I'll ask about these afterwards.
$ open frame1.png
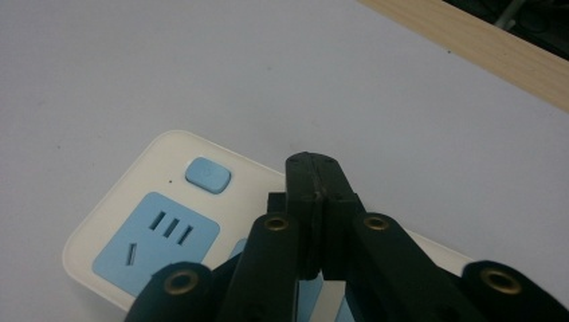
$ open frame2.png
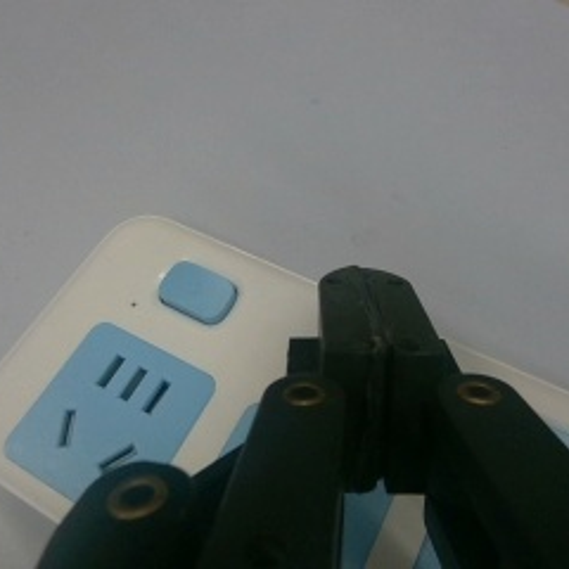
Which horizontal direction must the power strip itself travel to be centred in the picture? right
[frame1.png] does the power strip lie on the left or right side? left
